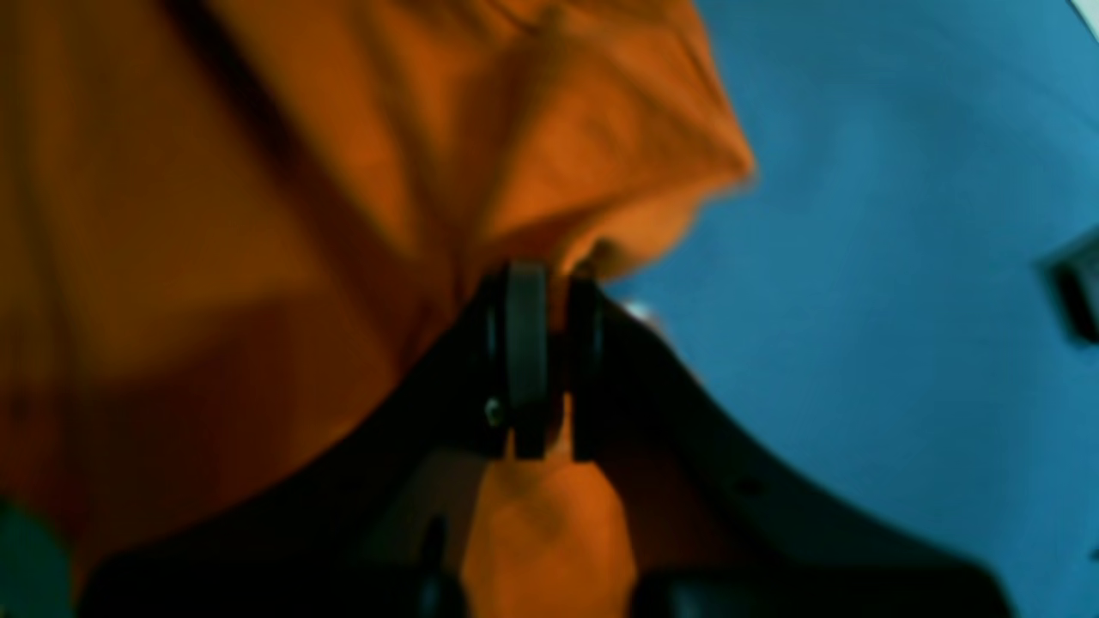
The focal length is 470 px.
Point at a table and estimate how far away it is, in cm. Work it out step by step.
Location: (901, 258)
Edge pixels: (651, 309), (1054, 309)
Apparent span = 1054 - 651 = 403 px
True span: about 16.9 cm
Depth = focal length * true span / apparent span = 470 * 16.9 / 403 = 19.7 cm
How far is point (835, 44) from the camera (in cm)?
20.0
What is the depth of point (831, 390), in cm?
18.6
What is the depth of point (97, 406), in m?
0.127
